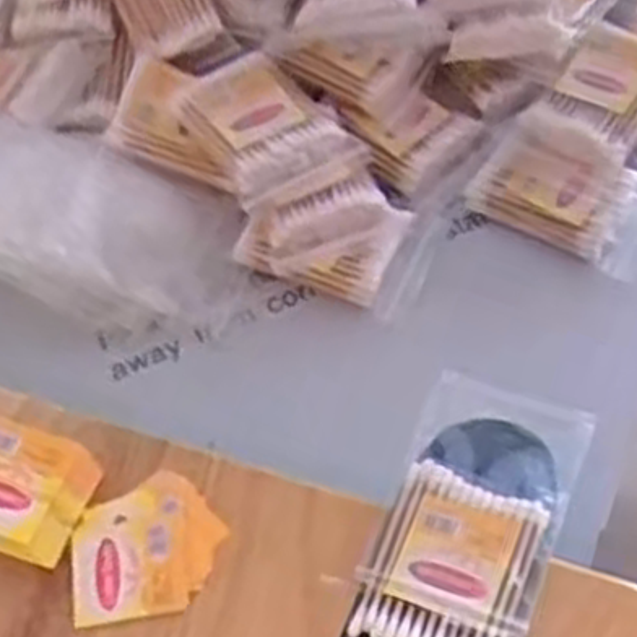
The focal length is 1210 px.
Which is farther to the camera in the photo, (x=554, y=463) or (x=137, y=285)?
(x=137, y=285)

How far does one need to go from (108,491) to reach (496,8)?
306mm

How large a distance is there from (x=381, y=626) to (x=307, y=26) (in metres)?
0.315

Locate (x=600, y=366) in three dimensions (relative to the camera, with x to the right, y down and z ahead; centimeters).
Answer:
(13.2, 2.2, 56.1)

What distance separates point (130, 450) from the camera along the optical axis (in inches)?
19.39

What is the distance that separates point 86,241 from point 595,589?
11.45 inches

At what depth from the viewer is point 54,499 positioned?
1.517ft

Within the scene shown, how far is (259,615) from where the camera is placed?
449mm

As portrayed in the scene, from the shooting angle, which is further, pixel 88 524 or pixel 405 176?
pixel 405 176

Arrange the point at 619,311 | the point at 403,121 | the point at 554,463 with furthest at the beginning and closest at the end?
the point at 403,121, the point at 619,311, the point at 554,463

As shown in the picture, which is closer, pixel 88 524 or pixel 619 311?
pixel 88 524

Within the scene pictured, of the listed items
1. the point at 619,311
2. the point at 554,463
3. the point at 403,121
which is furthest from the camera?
the point at 403,121

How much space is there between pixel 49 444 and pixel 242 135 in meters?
0.191

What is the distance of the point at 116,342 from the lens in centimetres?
58.4

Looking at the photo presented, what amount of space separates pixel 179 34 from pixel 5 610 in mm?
317

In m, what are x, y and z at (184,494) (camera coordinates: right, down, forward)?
(-0.053, 0.070, 0.478)

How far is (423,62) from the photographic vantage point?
2.021ft

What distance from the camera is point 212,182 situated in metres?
0.621

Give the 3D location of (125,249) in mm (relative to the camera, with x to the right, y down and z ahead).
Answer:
(-92, -33, 589)

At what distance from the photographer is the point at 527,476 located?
1.519 ft

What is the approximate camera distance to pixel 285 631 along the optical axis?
445 mm

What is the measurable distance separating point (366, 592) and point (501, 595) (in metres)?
0.049

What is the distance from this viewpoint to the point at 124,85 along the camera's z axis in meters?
0.649
